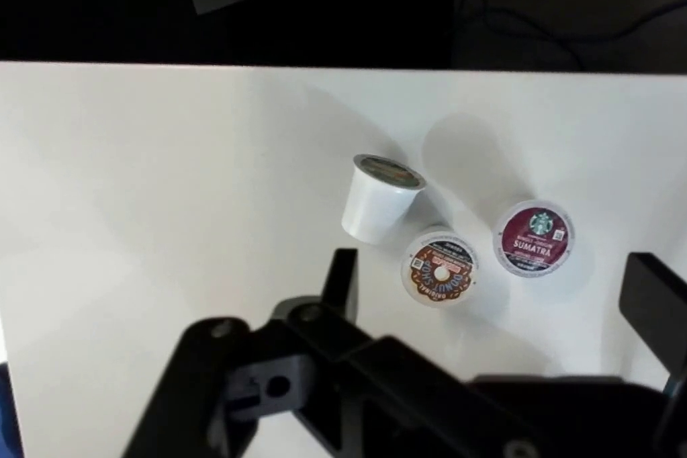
<question>Is the purple lid at pixel <534, 239> lost if only the left half of the frame is kept?
(1) yes
(2) no</question>
<answer>(1) yes</answer>
<question>For a person standing where the camera is and facing the same way, which hand, left or right, is farther from the purple lid at pixel <534, 239>?
(1) left
(2) right</question>
<answer>(1) left</answer>
